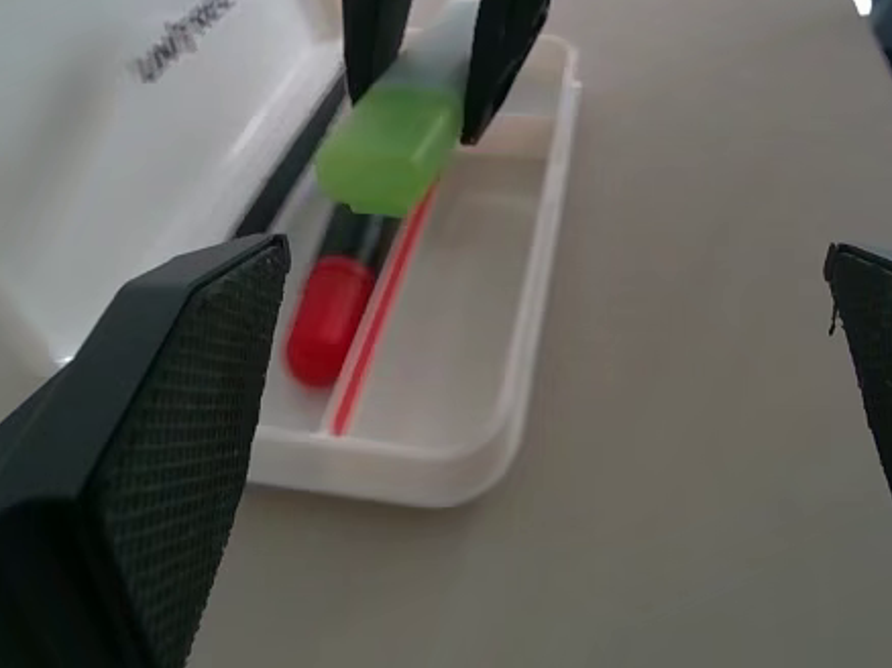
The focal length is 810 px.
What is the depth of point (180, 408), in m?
0.069
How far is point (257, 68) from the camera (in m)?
0.250
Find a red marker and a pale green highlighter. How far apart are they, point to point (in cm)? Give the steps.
Red marker: pixel (349, 259), depth ≈ 20.3 cm
Pale green highlighter: pixel (385, 153), depth ≈ 19.0 cm
Difference across the image ≈ 2.8 cm
Depth difference = 20.3 - 19.0 = 1.3 cm
Total distance = sqrt(difference across the image^2 + depth difference^2) = sqrt(2.8^2 + 1.3^2) = 3.1 cm
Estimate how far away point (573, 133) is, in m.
0.268
